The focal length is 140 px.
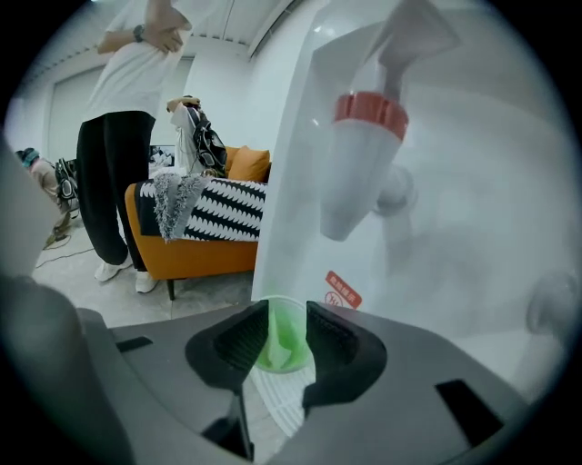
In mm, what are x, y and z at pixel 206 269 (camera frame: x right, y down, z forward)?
(-369, 157, 545)

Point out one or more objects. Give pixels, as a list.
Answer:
- red tap [368, 113]

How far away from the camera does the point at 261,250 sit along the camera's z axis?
14.6 cm

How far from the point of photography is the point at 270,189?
12.1 centimetres

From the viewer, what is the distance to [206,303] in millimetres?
629

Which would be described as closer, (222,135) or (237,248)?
(237,248)

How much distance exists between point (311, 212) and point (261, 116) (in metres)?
1.42

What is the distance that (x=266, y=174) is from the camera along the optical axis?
70.8cm

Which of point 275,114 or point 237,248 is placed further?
point 275,114

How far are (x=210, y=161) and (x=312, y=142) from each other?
46.57 inches

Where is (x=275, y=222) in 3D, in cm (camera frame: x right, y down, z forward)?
(-1.4, -1.0, 12.4)

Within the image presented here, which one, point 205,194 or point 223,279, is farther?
point 223,279

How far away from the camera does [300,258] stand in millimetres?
128

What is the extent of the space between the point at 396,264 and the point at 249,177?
728 millimetres

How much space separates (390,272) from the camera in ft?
0.22

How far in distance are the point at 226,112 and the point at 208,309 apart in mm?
2526

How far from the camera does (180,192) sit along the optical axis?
33.0 centimetres

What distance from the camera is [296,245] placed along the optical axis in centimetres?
12.5
